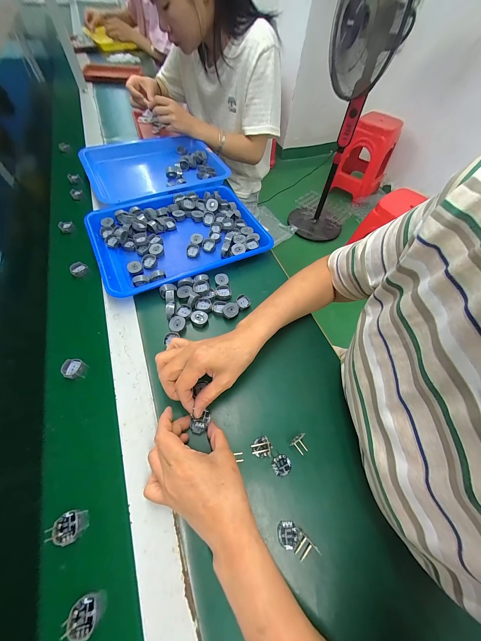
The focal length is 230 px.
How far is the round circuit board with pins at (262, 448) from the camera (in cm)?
30.8
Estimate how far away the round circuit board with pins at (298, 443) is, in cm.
30.6
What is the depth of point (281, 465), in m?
0.296
